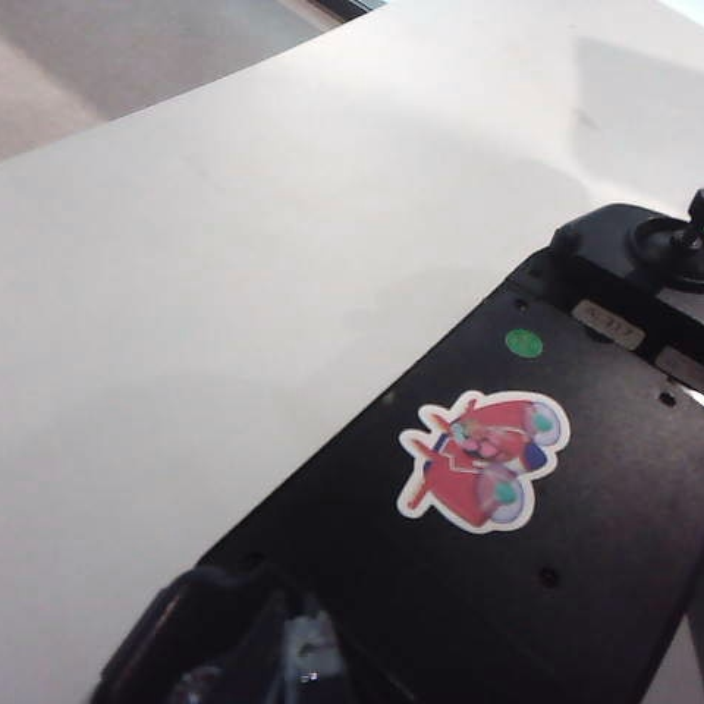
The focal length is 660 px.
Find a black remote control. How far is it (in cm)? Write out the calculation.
Location: (505, 531)
Opposite edges: (435, 346), (681, 614)
Span in the image = sqrt((681 - 435)^2 + (614 - 346)^2) = 364 px
Actual span ≈ 8.3 cm
Distance = focal length * actual span / span in the image = 660 * 8.3 / 364 = 15.0 cm
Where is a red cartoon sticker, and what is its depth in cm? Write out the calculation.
Location: (481, 453)
Opposite edges: (413, 460), (555, 464)
Span in the image = sqrt((555 - 413)^2 + (464 - 460)^2) = 142 px
Actual span ≈ 3.5 cm
Distance = focal length * actual span / span in the image = 660 * 3.5 / 142 = 16.3 cm
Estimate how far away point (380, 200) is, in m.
0.247
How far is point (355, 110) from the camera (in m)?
0.276
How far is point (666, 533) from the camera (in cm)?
15.2
